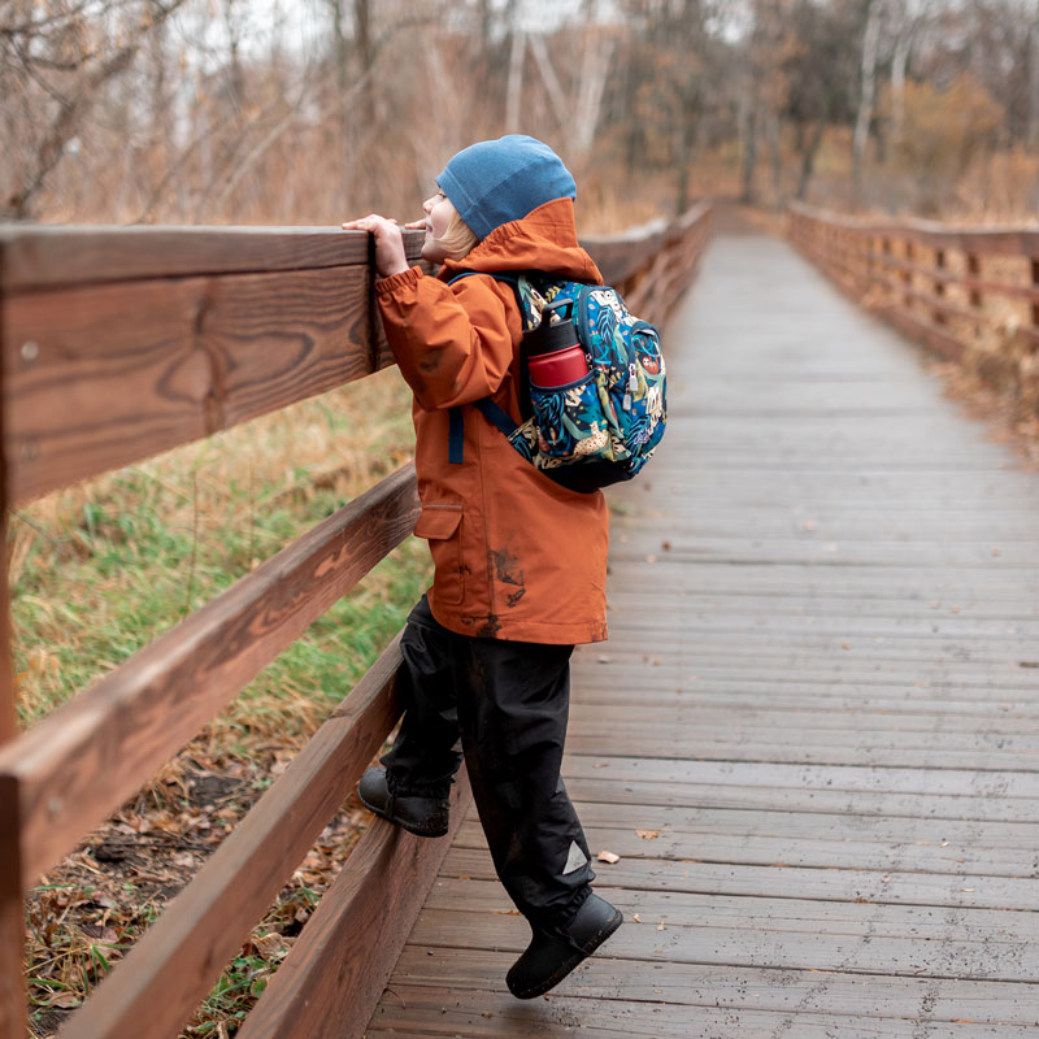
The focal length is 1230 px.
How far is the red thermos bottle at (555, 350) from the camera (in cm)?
214.1
